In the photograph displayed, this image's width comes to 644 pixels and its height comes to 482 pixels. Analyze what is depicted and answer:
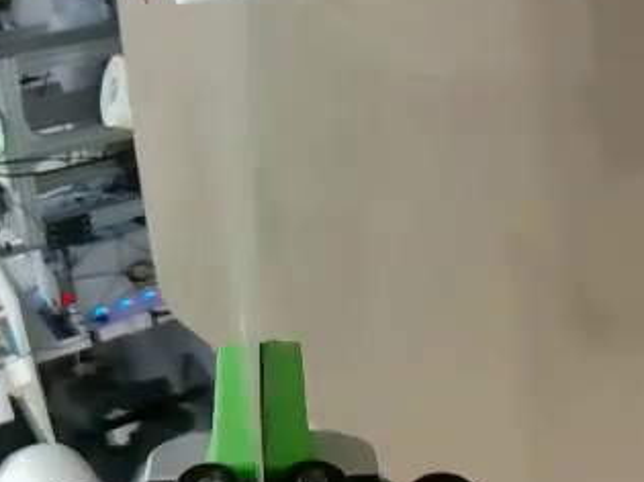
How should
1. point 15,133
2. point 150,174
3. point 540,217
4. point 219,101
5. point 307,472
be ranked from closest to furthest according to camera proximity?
point 307,472, point 540,217, point 219,101, point 150,174, point 15,133

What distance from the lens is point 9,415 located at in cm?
209.1

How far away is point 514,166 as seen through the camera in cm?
36.3

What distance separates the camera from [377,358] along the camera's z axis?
0.512 metres

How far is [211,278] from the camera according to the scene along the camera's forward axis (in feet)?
2.318

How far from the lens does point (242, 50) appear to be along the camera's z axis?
543 mm

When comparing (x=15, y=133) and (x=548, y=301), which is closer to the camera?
(x=548, y=301)

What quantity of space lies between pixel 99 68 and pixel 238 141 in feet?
5.694

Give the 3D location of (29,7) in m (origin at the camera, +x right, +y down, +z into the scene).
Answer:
(-1.207, -0.957, 2.800)

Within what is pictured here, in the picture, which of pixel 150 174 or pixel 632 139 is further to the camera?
pixel 150 174

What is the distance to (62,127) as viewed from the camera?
6.777ft

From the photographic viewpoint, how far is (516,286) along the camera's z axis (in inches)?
15.16

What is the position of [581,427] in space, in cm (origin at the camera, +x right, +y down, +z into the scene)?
(13.7, 10.0, 37.1)

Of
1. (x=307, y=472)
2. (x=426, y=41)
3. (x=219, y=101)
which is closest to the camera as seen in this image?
(x=307, y=472)

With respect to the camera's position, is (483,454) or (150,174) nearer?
(483,454)

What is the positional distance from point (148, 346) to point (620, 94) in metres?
2.478

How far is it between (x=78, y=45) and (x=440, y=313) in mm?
1895

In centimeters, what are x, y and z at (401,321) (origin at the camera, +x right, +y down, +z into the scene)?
(5.1, 5.2, 47.6)

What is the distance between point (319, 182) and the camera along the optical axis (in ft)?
1.667

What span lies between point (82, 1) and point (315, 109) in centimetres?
274.9

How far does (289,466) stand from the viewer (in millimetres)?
114

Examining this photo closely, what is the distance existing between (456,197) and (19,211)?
199.8cm

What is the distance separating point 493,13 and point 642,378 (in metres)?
0.190
